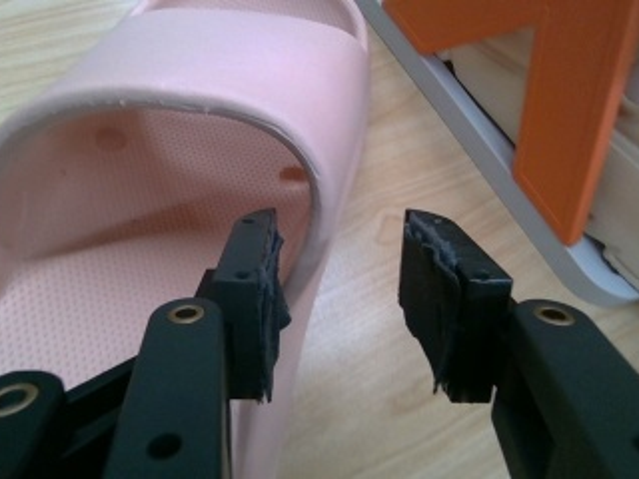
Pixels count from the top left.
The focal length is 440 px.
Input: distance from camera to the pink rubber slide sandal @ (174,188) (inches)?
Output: 5.9 inches.
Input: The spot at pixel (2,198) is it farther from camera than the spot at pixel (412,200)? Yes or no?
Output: No.
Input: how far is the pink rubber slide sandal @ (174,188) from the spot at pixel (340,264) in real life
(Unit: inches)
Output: 2.6 inches.
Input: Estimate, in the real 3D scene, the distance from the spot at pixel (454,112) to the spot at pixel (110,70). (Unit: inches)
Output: 6.2 inches.
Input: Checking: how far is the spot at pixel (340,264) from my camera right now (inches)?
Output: 6.6 inches.
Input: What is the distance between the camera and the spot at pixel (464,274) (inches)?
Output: 3.1 inches.
